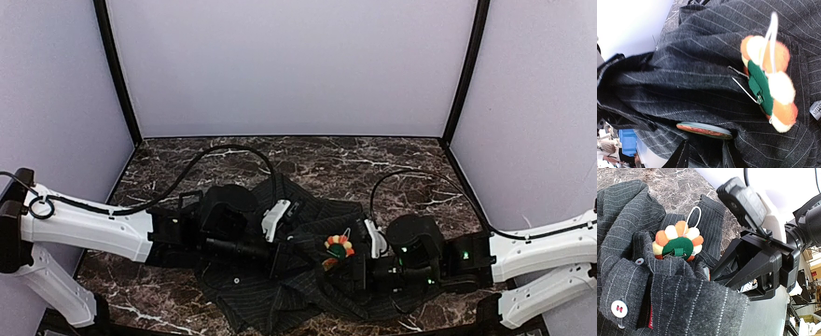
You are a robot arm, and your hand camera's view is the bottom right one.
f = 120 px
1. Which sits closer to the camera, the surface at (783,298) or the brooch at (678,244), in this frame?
The brooch at (678,244)
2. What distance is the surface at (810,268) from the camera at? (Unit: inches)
163.9 inches
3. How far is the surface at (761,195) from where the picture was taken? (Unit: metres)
0.099 metres
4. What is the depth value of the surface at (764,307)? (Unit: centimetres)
40.8 centimetres
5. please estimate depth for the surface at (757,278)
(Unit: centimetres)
13.5 centimetres
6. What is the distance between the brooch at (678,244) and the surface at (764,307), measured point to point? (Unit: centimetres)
44.3 centimetres
